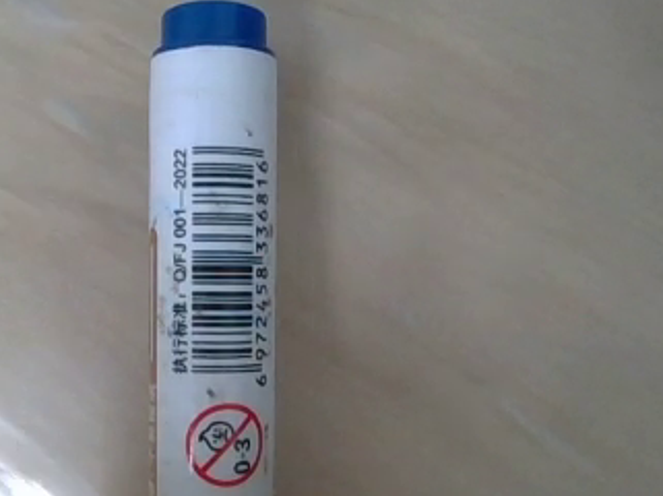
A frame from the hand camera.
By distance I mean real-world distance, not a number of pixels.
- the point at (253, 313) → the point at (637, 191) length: 2 inches.
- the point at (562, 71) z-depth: 4 inches.
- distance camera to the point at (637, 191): 4 inches.
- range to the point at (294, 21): 4 inches.
